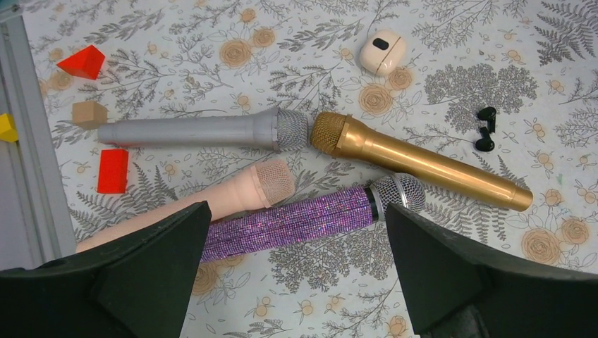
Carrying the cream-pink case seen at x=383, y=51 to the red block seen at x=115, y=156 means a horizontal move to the left in the frame.
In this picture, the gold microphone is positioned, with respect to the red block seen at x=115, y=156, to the right.
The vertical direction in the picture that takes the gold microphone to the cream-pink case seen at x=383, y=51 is up.
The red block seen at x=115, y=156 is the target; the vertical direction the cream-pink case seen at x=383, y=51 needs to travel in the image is down.
